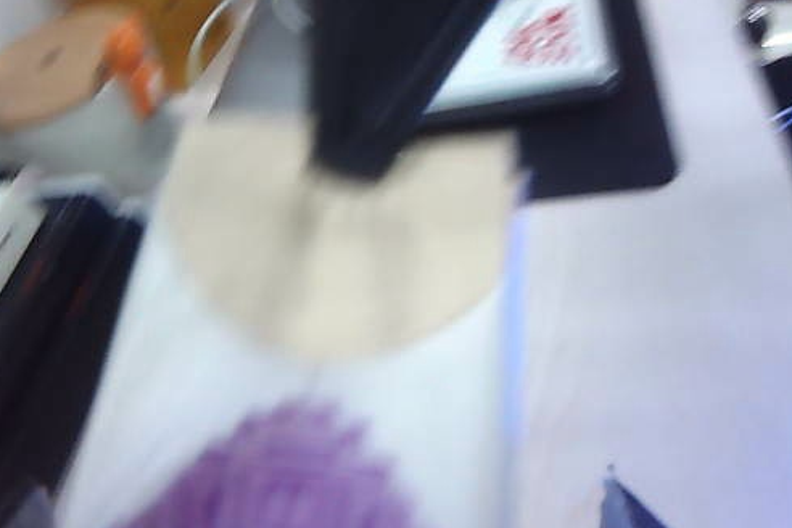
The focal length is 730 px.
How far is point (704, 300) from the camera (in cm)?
28.8
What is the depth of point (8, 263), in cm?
33.6
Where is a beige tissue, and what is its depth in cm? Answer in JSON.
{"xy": [345, 250], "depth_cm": 9.1}
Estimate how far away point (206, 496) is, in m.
0.078
